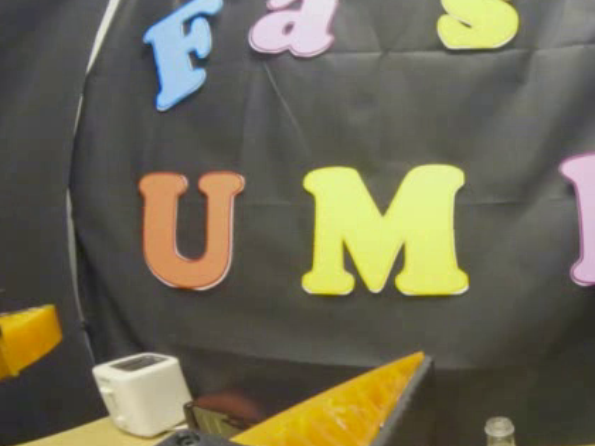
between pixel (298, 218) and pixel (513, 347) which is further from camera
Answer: pixel (298, 218)
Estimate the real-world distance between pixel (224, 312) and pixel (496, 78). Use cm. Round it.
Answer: 84 centimeters
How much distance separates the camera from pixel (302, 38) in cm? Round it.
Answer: 104 centimeters
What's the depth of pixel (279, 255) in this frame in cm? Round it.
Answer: 100 centimeters
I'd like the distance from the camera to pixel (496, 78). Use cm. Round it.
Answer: 84 centimeters
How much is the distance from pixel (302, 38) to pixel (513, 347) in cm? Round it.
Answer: 91 centimeters
